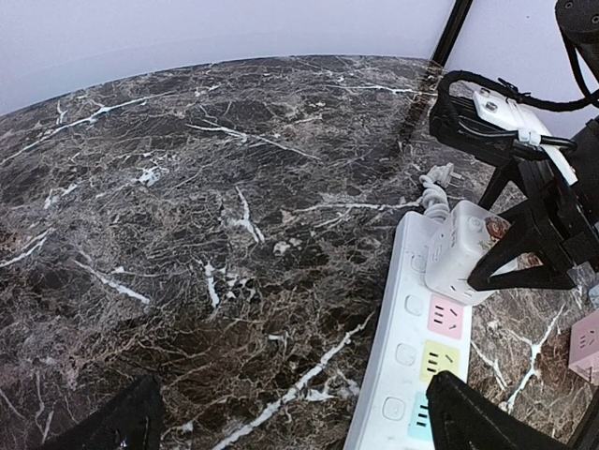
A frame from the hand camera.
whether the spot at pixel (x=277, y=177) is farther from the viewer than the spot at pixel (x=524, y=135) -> yes
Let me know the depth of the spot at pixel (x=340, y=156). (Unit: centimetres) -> 37.7
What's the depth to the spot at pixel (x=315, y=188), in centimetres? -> 33.7
